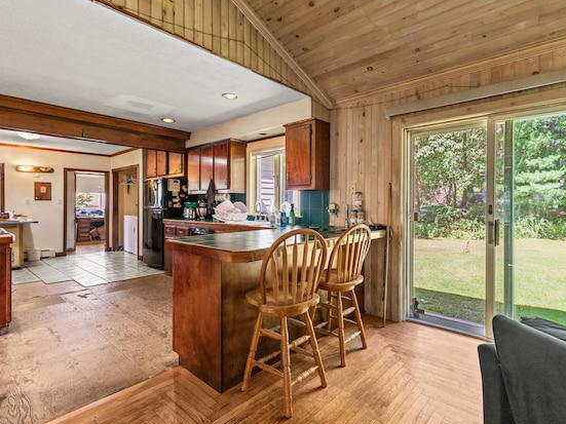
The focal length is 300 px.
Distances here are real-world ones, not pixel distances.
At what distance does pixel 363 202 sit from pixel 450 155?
96cm

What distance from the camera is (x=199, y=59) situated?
2.57 meters

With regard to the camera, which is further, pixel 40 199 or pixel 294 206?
pixel 40 199

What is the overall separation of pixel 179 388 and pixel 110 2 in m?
2.39

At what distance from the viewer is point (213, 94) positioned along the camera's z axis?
11.2 feet

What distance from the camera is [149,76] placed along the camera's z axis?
296 centimetres

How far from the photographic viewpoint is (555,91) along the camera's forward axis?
2.13m

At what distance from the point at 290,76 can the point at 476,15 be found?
1.62 metres

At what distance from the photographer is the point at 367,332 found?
2720 millimetres

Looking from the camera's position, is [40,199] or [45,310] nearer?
[45,310]

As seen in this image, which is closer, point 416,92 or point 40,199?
point 416,92

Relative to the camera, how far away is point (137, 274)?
5.09m

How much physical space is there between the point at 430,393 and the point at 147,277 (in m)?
4.33

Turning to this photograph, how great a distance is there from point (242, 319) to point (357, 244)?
99 cm

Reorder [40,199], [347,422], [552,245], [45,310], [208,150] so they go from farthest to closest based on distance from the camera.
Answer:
1. [40,199]
2. [208,150]
3. [45,310]
4. [552,245]
5. [347,422]

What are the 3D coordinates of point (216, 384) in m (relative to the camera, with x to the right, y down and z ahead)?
(-0.40, 1.05, 1.86)

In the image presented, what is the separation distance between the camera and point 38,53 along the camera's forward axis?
2544mm

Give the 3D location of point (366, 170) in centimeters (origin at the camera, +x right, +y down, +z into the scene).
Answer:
(90, -44, 321)

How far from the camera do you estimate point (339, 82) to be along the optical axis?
123 inches

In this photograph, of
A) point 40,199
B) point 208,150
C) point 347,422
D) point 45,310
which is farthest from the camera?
point 40,199

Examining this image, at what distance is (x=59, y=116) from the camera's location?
3.95 m

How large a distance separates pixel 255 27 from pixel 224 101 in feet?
3.58

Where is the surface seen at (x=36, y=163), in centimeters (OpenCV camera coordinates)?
(-529, -104, 674)
